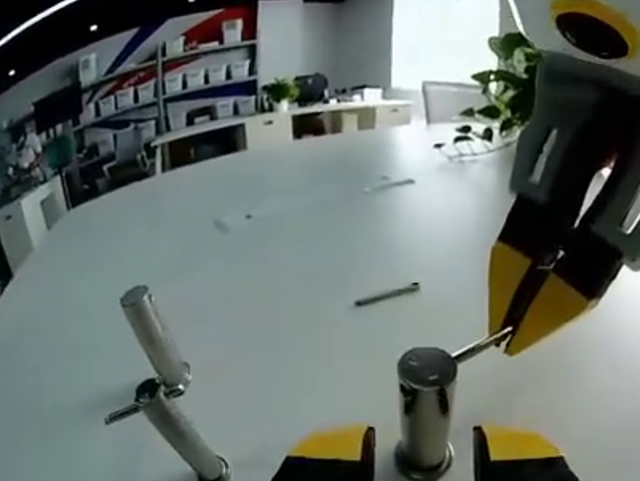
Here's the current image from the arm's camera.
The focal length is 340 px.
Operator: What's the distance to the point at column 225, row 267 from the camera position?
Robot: 322 millimetres
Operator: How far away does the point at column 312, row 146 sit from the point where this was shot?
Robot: 895 millimetres
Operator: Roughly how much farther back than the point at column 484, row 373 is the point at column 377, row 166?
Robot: 447 millimetres
